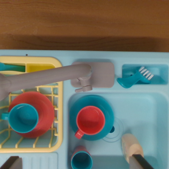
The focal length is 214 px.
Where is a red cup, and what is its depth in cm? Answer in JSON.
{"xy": [90, 120], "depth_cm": 47.7}
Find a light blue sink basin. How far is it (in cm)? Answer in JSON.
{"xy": [149, 113], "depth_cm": 48.6}
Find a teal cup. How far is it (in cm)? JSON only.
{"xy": [81, 159], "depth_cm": 46.5}
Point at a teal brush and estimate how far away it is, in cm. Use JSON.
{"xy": [135, 78], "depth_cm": 42.9}
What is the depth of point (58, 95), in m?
0.41
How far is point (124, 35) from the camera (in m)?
0.52
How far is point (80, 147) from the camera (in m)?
0.46
